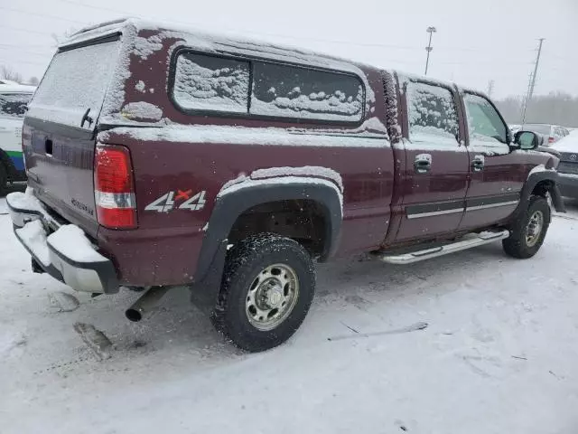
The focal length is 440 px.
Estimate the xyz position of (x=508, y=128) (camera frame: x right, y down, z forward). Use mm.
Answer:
(2408, -964, 4797)

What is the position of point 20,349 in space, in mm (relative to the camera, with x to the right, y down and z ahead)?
(-1707, 841, 2783)

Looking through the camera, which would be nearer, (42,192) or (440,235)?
(42,192)

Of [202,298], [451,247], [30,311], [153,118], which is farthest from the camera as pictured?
[451,247]

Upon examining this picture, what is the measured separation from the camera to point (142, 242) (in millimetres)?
2328

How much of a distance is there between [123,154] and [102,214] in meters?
0.34

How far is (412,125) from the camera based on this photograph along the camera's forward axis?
365cm

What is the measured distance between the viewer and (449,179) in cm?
396

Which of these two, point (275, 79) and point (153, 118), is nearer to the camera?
point (153, 118)

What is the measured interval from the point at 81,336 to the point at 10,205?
110 centimetres

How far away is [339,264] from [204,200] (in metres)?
2.70

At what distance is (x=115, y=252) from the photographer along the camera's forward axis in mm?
2299

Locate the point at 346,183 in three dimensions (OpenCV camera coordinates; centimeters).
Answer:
(41, -24, 313)

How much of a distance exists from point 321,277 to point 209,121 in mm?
2425

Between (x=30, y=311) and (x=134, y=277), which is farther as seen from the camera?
(x=30, y=311)

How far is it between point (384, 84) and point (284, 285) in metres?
1.74

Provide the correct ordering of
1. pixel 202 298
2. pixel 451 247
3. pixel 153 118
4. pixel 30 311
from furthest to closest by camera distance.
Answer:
pixel 451 247, pixel 30 311, pixel 202 298, pixel 153 118

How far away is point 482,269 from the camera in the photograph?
195 inches

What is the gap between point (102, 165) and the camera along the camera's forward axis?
7.18ft

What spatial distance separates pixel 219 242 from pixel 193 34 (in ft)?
3.86

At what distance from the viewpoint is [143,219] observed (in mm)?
2293

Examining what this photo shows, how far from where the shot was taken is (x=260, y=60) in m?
2.68

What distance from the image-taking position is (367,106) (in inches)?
130
